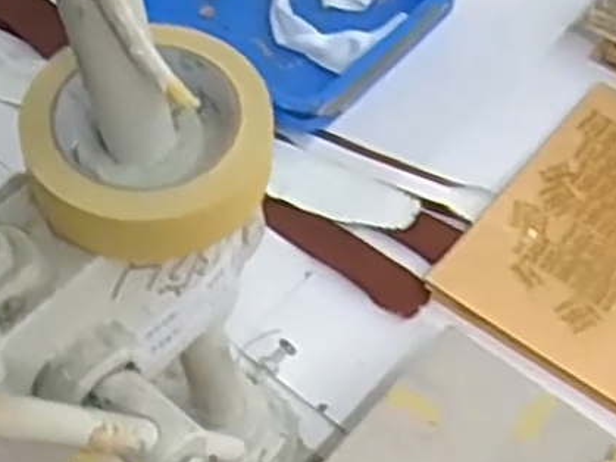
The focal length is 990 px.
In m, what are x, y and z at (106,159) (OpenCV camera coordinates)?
(-0.089, -0.031, 0.448)

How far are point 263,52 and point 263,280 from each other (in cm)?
22.0

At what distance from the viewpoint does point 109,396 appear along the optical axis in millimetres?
438

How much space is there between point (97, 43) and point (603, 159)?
54.2 centimetres

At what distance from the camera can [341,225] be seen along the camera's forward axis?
0.80 meters

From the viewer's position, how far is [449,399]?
2.160ft

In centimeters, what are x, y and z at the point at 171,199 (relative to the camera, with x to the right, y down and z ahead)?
(-5.6, -1.2, 41.2)

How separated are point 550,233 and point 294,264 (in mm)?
204

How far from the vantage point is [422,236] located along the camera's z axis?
78.9 cm

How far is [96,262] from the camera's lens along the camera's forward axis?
1.412 feet

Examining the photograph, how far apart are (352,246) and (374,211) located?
3.6 centimetres

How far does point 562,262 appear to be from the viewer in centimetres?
77.1

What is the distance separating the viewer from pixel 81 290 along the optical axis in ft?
1.42

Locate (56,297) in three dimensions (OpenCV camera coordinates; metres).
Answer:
(-0.107, 0.029, 0.424)

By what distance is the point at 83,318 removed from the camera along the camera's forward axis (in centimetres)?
44.3

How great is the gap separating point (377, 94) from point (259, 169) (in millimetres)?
453

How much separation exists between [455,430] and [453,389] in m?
0.03

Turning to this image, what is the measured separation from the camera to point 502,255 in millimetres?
775
